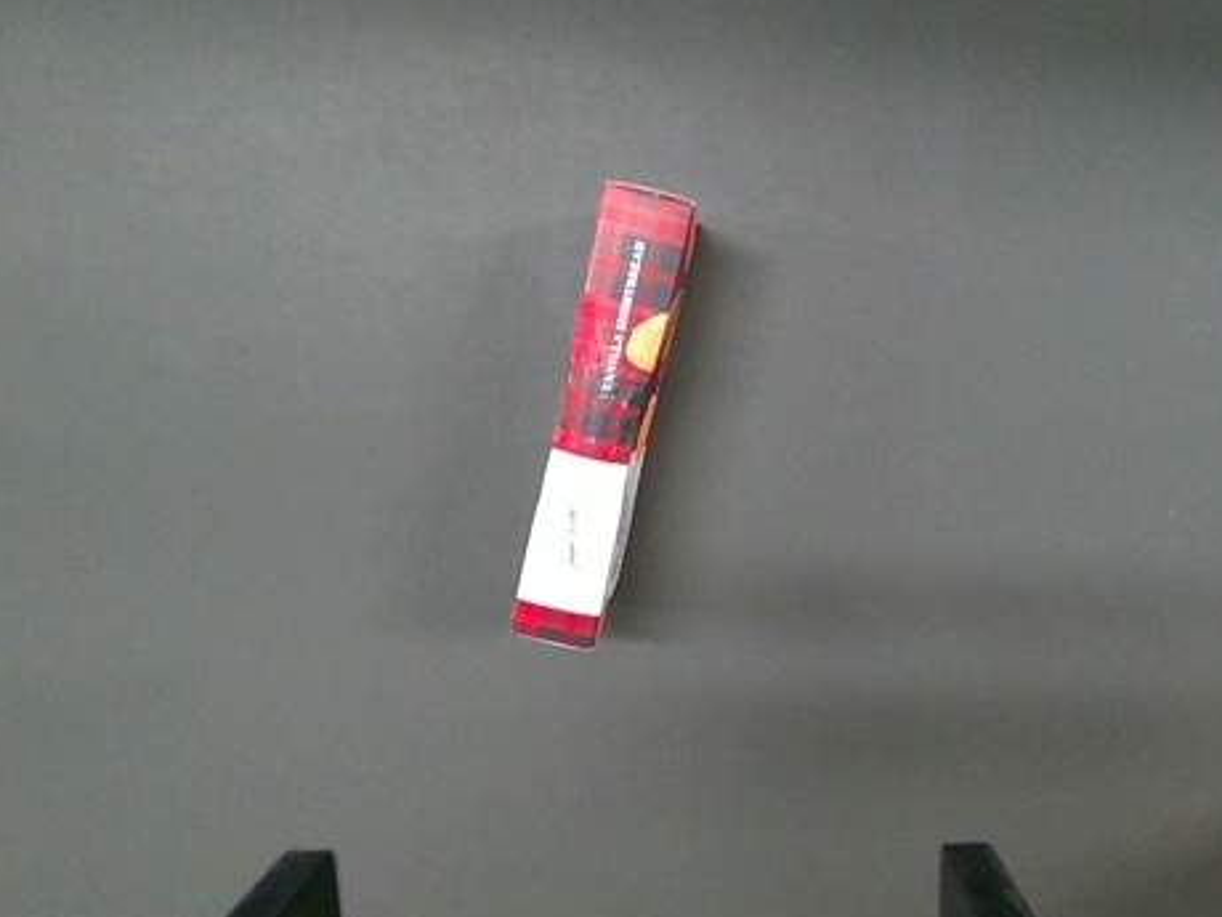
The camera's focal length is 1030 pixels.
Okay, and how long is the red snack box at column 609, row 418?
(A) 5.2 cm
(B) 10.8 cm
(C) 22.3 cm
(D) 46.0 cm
C
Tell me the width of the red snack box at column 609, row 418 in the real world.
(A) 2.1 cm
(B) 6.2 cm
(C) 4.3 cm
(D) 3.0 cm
C
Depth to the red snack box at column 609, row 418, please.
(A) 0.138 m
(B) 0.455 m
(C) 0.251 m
B
